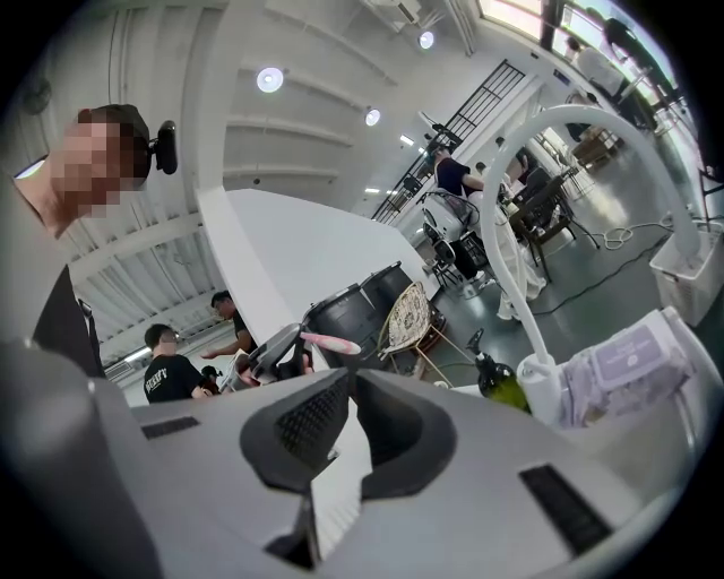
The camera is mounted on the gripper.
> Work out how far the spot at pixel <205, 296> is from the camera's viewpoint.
2620 millimeters
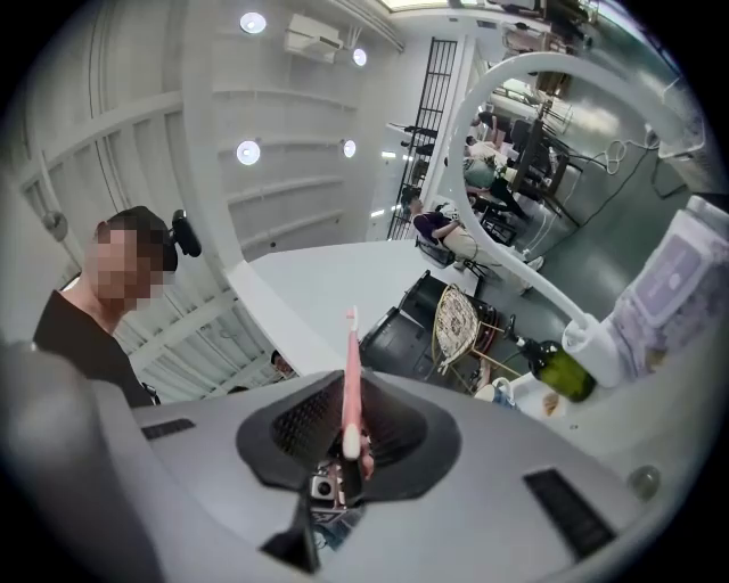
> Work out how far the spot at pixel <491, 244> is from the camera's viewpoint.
156 millimeters
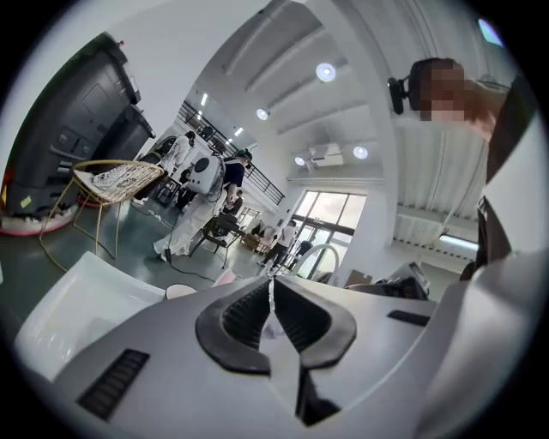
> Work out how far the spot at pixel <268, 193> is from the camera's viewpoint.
7015 millimeters
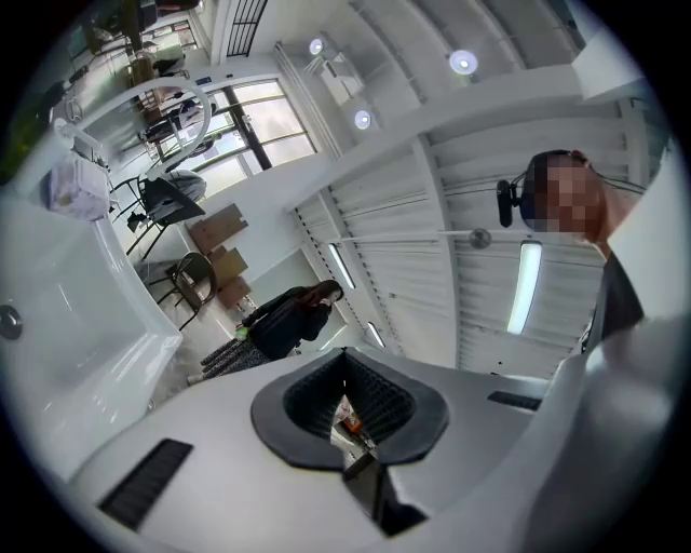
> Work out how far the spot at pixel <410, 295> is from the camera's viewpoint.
2956 millimeters
